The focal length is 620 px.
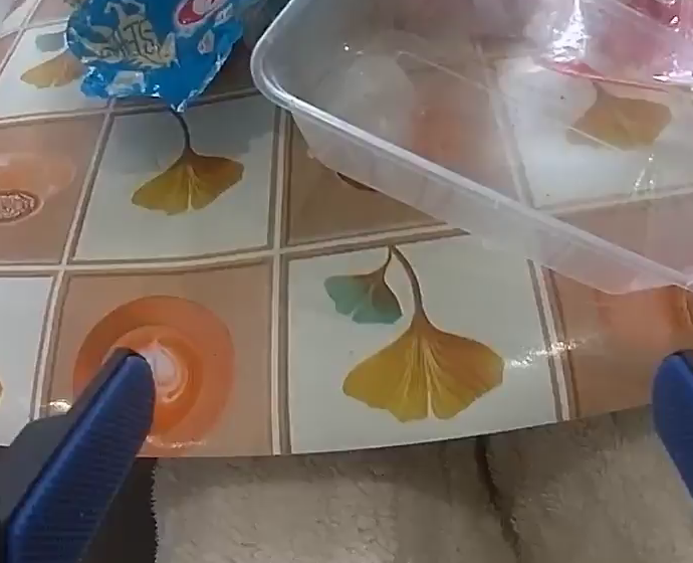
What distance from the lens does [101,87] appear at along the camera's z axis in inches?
9.77

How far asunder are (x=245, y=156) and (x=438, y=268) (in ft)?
0.328

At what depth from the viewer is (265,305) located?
222 millimetres

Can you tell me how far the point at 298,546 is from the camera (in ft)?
0.674

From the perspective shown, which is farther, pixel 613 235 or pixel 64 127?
pixel 64 127

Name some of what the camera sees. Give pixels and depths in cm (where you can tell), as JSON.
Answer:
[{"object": "tiled-pattern tablecloth", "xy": [427, 318], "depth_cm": 20.8}, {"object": "clear rectangular plastic food container", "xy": [497, 107]}]

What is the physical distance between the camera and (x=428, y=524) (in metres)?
0.221

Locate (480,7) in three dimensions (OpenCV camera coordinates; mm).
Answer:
(65, -132, 273)

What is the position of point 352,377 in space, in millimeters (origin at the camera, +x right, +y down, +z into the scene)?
(2, 32, 203)

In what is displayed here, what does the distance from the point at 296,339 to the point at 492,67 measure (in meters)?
0.151

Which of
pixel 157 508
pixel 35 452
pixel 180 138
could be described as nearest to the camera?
pixel 35 452

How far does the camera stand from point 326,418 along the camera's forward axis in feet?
0.649

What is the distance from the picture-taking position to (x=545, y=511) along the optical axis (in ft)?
0.758

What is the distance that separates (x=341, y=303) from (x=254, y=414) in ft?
0.162

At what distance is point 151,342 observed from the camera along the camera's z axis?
0.220 m

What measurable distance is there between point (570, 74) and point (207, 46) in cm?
16.1

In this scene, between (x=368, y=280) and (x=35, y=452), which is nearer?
(x=35, y=452)

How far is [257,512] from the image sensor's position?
0.700 ft
